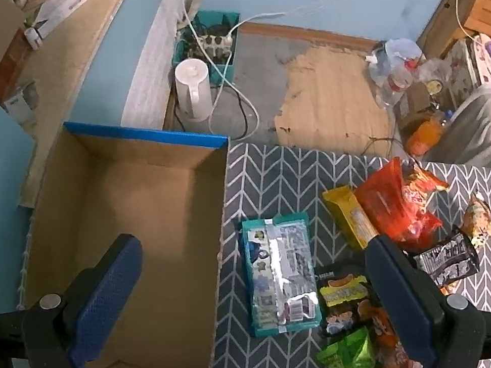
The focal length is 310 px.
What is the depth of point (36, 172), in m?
0.385
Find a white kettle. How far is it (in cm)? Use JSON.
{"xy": [193, 89], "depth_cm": 103.1}
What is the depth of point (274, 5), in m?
1.324
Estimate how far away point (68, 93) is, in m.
0.446
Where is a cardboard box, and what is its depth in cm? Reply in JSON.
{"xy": [132, 211], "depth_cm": 40.9}
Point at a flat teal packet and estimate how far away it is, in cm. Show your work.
Position in the image: (282, 276)
Opposite edges: (245, 280), (314, 270)
Size in the image = √((314 − 245)² + (280 − 270)²) = 70 px
Real size ≈ 8.9 cm
Depth = focal length × real size ÷ size in the image = 310 × 8.9 ÷ 70 = 39.4 cm
